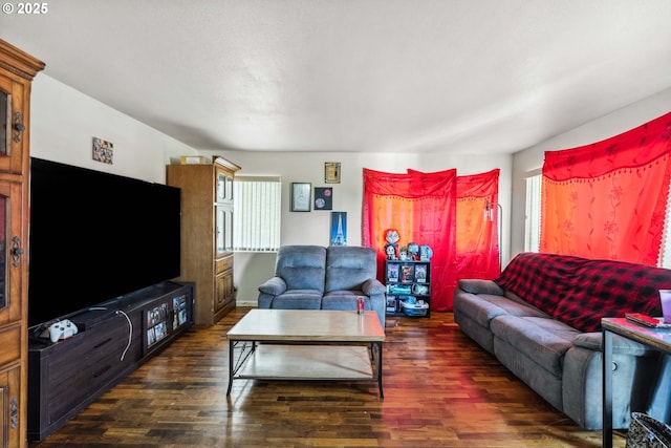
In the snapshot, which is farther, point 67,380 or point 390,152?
point 390,152

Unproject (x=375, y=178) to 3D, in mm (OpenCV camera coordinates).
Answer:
(586, -654, 4211)

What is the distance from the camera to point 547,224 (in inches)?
132

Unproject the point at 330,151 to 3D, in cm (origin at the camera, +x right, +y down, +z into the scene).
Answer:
(-7, -106, 423)

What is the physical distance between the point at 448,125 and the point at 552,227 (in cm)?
169

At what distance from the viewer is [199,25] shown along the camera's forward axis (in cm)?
150

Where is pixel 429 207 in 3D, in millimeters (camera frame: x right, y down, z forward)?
(1349, -241, 4172)

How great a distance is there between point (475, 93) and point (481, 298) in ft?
6.94

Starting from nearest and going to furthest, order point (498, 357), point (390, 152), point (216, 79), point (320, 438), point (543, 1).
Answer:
point (543, 1), point (320, 438), point (216, 79), point (498, 357), point (390, 152)

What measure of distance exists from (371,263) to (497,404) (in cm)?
202

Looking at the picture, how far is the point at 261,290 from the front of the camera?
10.4 feet

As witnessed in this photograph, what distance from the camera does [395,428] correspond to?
1.77 metres

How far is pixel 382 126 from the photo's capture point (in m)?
3.07

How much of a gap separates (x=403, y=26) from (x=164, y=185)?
2766mm

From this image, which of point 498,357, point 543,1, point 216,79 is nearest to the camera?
point 543,1

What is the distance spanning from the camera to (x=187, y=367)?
2.47 m

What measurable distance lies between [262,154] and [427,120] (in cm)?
245

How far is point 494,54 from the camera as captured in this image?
67.7 inches

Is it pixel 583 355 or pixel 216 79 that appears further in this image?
pixel 216 79

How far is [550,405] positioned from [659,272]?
3.87 feet

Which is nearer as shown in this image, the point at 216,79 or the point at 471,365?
the point at 216,79

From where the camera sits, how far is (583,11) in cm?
137

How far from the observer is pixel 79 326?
1929 millimetres
